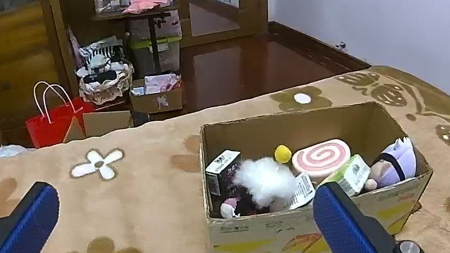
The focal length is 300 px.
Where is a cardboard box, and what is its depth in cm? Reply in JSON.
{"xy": [167, 101], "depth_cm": 140.9}
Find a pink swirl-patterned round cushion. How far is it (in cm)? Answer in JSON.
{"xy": [320, 161], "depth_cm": 35.2}
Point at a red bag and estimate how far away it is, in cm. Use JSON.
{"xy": [47, 129], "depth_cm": 89.2}
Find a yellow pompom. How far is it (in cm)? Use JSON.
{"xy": [282, 154], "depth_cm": 26.8}
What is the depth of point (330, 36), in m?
1.79
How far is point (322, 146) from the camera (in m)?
0.37
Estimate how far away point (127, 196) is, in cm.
41.8
